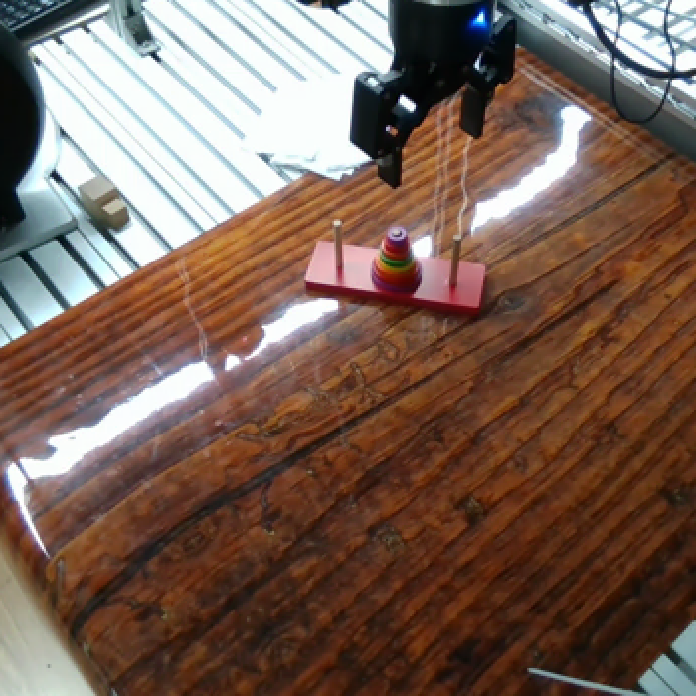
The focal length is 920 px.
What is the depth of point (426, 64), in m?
0.651
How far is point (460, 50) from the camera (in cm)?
62.7
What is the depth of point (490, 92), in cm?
72.3
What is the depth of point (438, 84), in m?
0.660
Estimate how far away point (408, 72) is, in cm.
64.5
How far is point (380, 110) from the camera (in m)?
0.645
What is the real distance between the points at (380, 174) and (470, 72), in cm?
10.2
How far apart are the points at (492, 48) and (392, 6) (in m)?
0.117
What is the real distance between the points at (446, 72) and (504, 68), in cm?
6.7
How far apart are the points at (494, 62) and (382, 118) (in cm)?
13.4
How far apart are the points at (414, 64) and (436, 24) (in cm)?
3.9
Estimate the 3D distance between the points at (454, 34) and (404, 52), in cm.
4.0
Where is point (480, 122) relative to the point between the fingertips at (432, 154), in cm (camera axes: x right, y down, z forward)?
3.9, -2.6, 0.0
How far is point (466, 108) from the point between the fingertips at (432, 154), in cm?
4.7
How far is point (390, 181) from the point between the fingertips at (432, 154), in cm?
4.9
